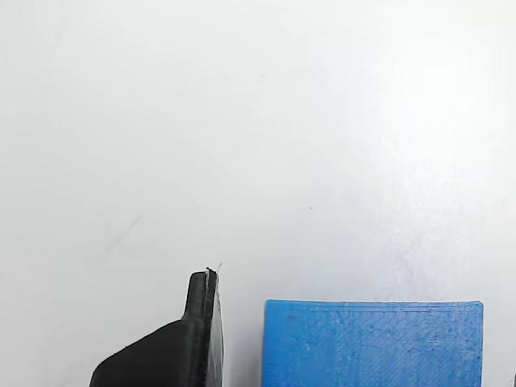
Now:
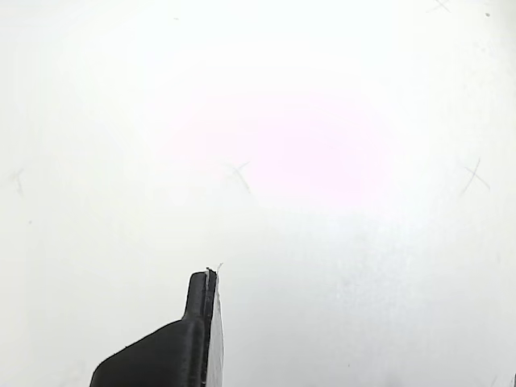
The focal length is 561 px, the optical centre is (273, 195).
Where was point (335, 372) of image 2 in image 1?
out of view
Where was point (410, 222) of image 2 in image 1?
out of view
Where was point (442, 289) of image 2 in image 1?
out of view
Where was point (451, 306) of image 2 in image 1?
out of view
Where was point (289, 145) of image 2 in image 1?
out of view
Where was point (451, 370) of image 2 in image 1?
out of view
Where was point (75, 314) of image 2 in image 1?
out of view
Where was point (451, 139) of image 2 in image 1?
out of view
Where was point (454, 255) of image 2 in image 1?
out of view
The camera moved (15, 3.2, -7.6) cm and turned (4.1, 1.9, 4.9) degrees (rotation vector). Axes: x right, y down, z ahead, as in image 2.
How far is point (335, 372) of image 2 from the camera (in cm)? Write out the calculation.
In image 1: out of view, so can't triangulate
Depth by eye ≈ 23.1 cm
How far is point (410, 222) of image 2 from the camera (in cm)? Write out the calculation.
In image 1: out of view, so can't triangulate
Depth by eye ≈ 25.1 cm
